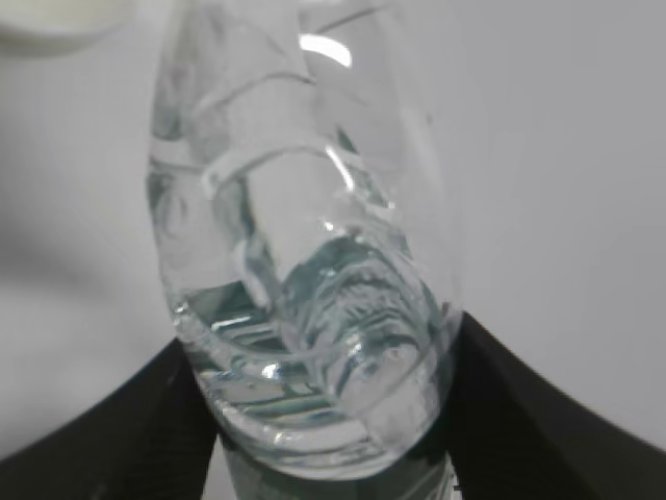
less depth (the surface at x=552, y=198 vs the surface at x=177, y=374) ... The surface at x=177, y=374
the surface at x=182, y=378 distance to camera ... 9 cm
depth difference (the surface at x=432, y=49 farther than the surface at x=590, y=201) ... 7 cm
